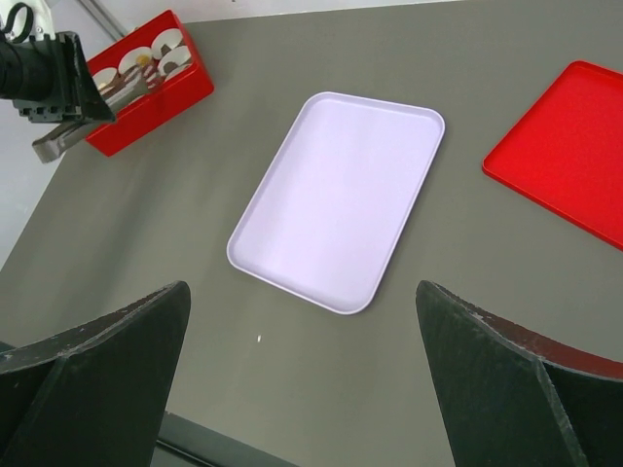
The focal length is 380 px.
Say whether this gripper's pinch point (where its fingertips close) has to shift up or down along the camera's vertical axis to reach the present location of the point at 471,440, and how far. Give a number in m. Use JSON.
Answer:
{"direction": "down", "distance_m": 0.034}

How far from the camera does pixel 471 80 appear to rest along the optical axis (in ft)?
1.763

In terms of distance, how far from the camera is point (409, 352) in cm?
42.5

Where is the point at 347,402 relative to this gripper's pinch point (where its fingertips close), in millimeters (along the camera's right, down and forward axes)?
(43, 165, 276)

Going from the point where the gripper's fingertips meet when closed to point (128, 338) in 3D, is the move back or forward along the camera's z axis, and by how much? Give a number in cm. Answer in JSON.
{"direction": "back", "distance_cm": 5.1}

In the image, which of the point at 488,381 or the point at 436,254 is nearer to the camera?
the point at 488,381

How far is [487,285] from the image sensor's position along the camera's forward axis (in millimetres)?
427

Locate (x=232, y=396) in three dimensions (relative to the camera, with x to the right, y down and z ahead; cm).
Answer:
(-9.8, 19.7, 46.7)

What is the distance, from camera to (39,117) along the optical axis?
17.59 inches

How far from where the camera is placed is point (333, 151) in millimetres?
560

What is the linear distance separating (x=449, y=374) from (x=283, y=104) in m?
0.582

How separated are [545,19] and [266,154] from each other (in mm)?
448

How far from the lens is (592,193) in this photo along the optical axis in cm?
43.1

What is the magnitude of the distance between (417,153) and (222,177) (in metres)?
0.300

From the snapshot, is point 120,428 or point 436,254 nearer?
point 120,428

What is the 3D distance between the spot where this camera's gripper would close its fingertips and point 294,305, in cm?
34.6

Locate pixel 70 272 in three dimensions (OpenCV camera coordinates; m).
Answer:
(-0.403, 0.060, 0.631)

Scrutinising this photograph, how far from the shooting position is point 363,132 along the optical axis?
55.7 cm

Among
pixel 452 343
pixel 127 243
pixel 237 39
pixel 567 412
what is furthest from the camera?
pixel 237 39

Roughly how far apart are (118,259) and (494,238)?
55.1 centimetres

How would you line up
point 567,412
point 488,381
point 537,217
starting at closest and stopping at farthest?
point 567,412, point 488,381, point 537,217

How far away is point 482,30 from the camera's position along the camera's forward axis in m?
0.565

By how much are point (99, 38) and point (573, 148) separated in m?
0.960

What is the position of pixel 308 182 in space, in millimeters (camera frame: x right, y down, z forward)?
(-5, -79, 552)

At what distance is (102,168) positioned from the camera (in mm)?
710

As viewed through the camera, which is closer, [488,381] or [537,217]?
[488,381]

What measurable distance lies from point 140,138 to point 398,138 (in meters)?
0.476
